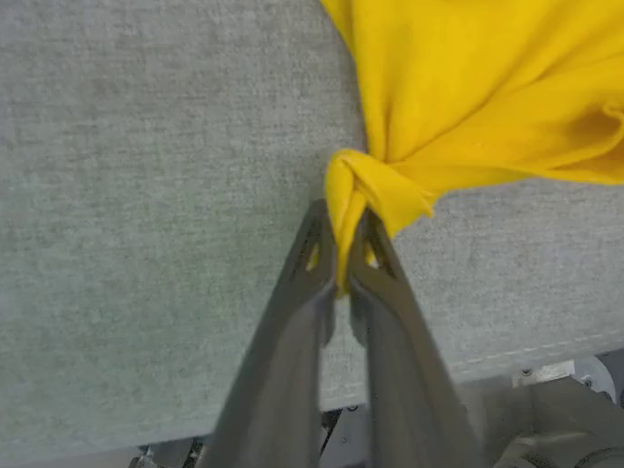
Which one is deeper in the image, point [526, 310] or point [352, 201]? point [526, 310]
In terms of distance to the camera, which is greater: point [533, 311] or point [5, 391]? point [533, 311]
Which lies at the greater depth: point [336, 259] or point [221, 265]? point [221, 265]
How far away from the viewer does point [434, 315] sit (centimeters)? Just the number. 12.8
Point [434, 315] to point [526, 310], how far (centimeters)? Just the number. 3.0
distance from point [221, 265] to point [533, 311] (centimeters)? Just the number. 9.3
